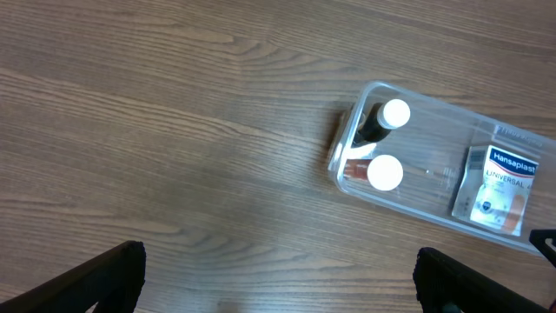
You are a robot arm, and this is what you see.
L/R of the container near (429, 143) w.r.t. gripper: right
depth of the container near (429, 143) (metres): 0.42
